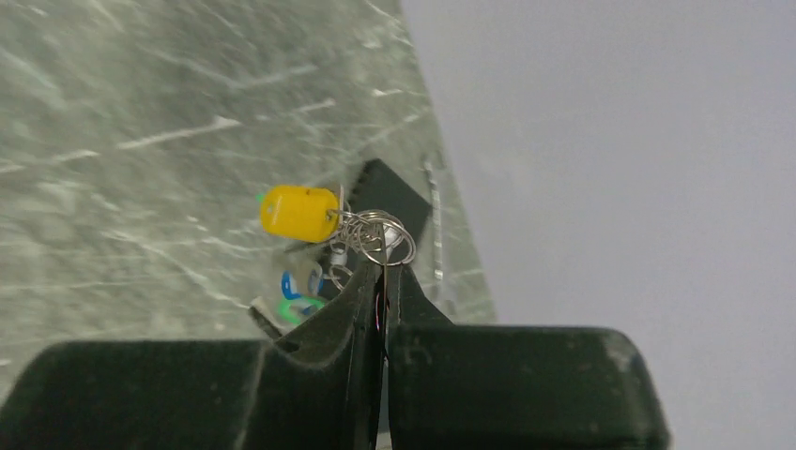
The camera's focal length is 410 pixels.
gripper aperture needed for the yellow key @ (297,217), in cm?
Best guess: 2.2 cm.
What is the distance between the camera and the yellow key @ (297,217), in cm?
Maybe 16.7 cm.
